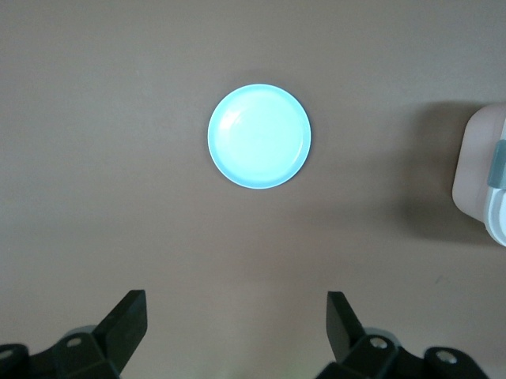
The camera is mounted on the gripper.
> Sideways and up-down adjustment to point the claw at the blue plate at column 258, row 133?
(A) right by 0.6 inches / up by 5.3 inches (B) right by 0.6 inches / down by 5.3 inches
(A) right by 0.6 inches / up by 5.3 inches
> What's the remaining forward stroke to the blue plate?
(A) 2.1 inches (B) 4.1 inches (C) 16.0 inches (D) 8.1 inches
(C) 16.0 inches
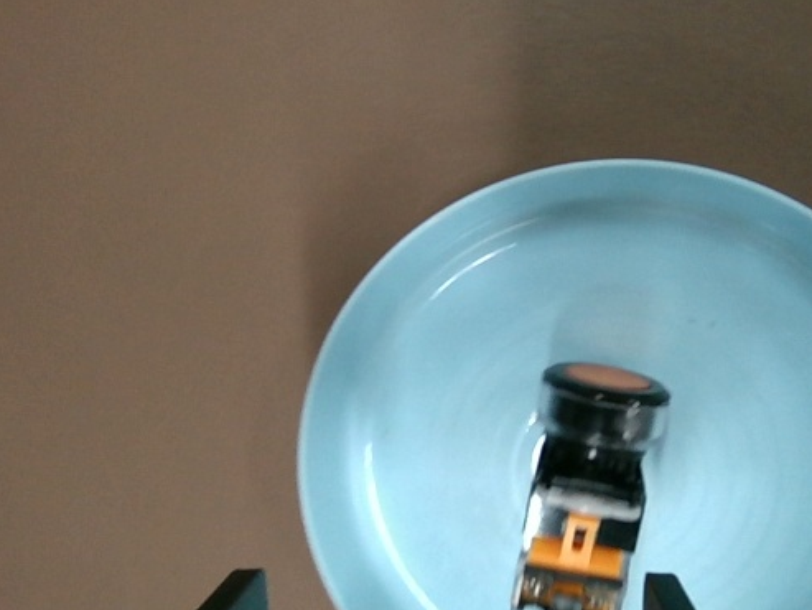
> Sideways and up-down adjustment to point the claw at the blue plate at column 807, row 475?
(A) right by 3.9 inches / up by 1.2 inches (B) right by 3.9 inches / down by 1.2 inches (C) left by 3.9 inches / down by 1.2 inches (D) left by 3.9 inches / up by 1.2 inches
(A) right by 3.9 inches / up by 1.2 inches
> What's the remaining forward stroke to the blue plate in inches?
0.8 inches
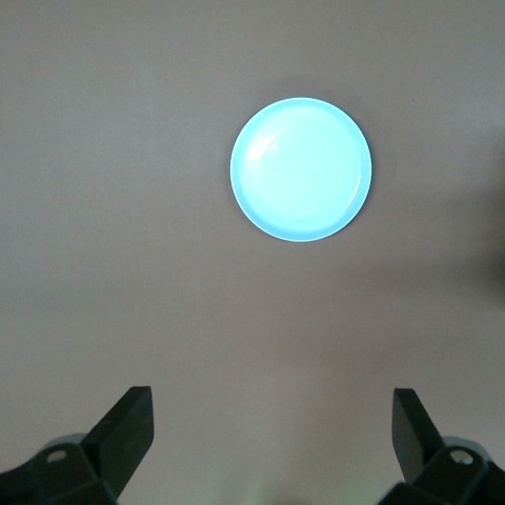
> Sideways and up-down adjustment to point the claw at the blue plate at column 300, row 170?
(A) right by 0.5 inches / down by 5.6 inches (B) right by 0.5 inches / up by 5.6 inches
(B) right by 0.5 inches / up by 5.6 inches
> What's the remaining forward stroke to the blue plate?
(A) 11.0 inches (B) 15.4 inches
(B) 15.4 inches
